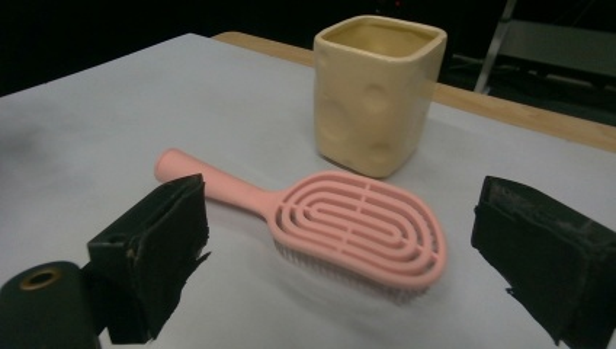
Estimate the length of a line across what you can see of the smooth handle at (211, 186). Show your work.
Actual span ≈ 2.2 cm
Edge pixels: (208, 197), (217, 169)
Span in pixels = √((217 − 208)² + (197 − 169)²) = 29 px
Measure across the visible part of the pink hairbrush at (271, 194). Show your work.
Actual span ≈ 21.8 cm
Edge pixels: (162, 152), (444, 261)
Span in pixels = √((444 − 162)² + (261 − 152)²) = 302 px
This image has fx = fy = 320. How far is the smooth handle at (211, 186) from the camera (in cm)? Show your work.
Distance from the camera = focal length × actual span / span in pixels = 320 × 2.2 / 29 = 24.3 cm
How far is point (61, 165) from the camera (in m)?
0.303
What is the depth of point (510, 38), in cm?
135.6
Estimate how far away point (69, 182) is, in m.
0.284
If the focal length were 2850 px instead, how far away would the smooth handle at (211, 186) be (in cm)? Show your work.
Distance from the camera = focal length × actual span / span in pixels = 2850 × 2.2 / 29 = 216.2 cm
